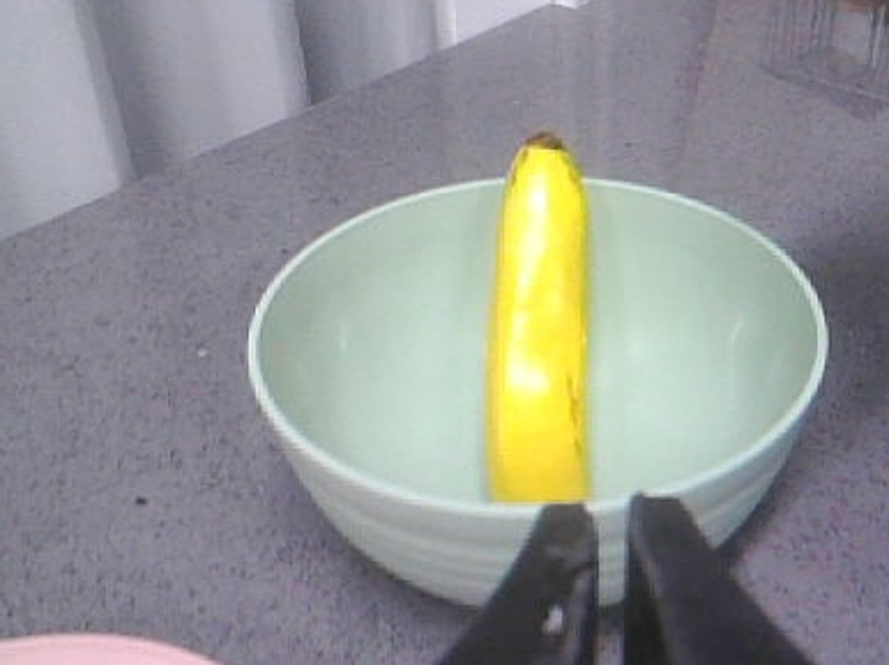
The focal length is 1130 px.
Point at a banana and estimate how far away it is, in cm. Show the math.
Pixel: (537, 337)
Opposite edges: (490, 318), (585, 317)
Size in the image = √((585 − 490)² + (318 − 317)²) = 95 px
Physical size ≈ 3.7 cm
Distance = focal length × physical size / size in the image = 1130 × 3.7 / 95 = 44.0 cm
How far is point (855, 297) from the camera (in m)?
0.577
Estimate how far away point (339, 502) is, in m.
0.345
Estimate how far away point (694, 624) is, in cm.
8.5
